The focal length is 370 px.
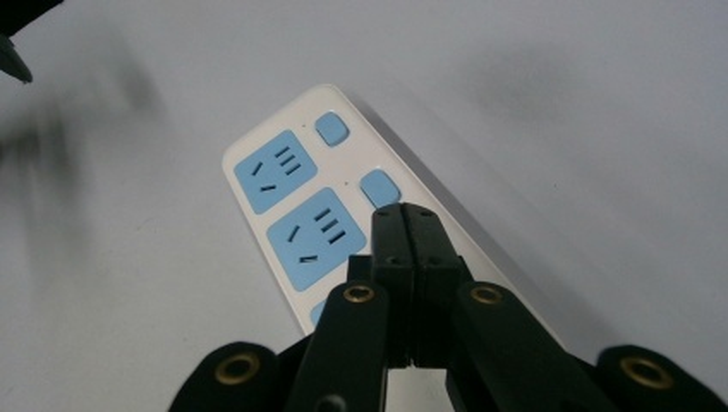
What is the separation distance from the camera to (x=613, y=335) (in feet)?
0.440

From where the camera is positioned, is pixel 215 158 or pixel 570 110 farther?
pixel 215 158

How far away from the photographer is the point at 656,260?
14.0cm

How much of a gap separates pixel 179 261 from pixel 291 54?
15.2cm

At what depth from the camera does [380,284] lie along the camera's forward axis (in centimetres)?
7.6

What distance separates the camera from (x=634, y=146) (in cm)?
16.0

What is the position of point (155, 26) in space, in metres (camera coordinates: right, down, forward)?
(-0.181, -0.156, 0.322)

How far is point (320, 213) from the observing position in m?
0.157

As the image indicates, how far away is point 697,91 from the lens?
0.162m

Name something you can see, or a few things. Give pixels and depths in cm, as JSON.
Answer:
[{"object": "power strip", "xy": [296, 210], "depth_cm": 16.1}]

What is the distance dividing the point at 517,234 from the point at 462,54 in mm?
111

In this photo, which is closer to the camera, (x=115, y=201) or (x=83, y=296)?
(x=83, y=296)

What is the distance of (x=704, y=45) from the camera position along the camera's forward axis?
17.0 cm

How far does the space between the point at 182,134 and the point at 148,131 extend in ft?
0.110

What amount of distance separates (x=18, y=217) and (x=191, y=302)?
0.587 ft

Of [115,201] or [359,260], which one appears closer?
[359,260]

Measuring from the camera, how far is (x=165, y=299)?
0.648ft

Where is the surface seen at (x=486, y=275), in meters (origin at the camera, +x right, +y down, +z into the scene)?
(0.037, 0.021, 0.111)
